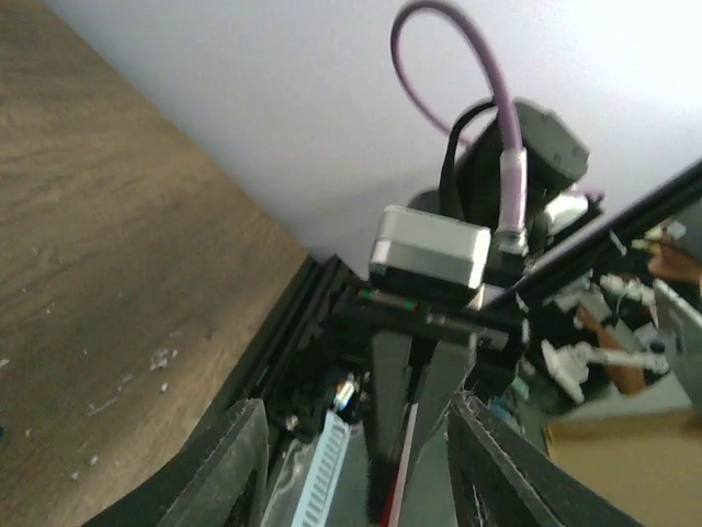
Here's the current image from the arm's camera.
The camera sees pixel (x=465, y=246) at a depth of 0.156 m.
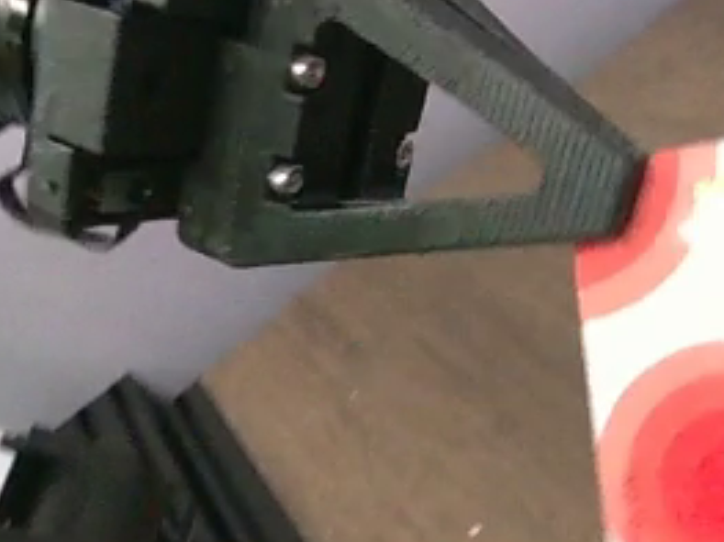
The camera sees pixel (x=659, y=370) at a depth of 0.194 m.
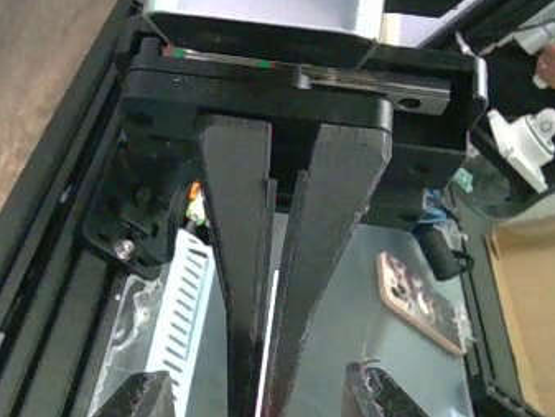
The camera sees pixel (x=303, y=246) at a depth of 0.160 m.
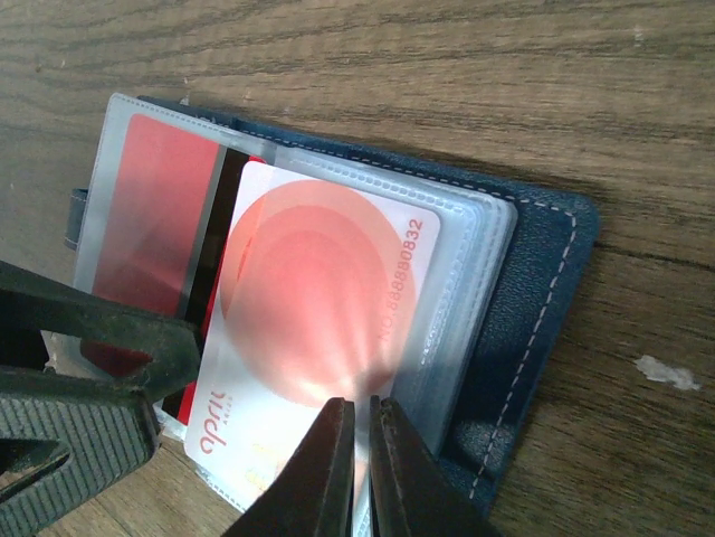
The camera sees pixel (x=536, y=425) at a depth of 0.089 m.
